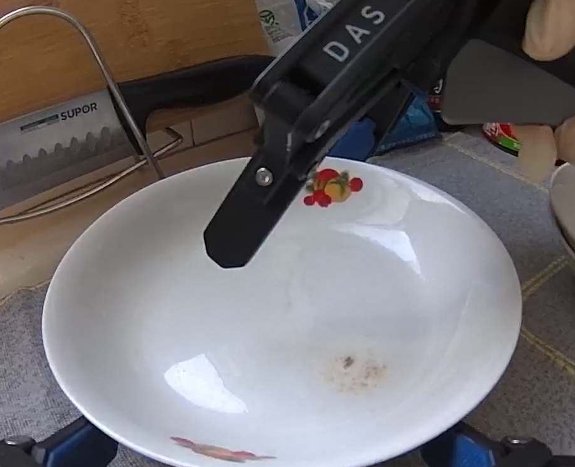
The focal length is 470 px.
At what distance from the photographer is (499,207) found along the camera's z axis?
29.2cm

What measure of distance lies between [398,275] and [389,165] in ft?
0.549

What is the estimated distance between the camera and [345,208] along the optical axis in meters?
0.217

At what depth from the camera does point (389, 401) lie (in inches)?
5.75

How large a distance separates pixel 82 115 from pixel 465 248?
0.716 feet

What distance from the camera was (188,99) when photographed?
0.286 m

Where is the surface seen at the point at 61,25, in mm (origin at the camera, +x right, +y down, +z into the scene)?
(-136, -133, 246)

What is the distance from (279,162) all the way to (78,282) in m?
0.088

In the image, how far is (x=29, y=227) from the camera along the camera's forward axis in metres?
0.302

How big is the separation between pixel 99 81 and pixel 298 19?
0.555 feet

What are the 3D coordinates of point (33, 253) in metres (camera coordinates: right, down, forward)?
(-0.165, 0.009, 0.275)

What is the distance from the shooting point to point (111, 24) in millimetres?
265

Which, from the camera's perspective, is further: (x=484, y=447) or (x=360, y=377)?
(x=360, y=377)

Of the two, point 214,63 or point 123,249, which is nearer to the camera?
point 123,249

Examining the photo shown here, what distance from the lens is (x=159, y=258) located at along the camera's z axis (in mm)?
193

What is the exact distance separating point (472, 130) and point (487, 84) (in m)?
0.270

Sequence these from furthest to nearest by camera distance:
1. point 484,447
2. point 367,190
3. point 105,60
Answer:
point 105,60, point 367,190, point 484,447

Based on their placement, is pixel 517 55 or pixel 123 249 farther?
pixel 123 249

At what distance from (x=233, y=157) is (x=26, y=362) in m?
0.229

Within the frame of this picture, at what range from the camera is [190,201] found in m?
0.209

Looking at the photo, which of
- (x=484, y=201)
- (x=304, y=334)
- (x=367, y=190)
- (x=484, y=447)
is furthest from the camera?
(x=484, y=201)

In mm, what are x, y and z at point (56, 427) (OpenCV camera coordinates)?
(-97, 79, 168)

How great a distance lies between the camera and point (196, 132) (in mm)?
395
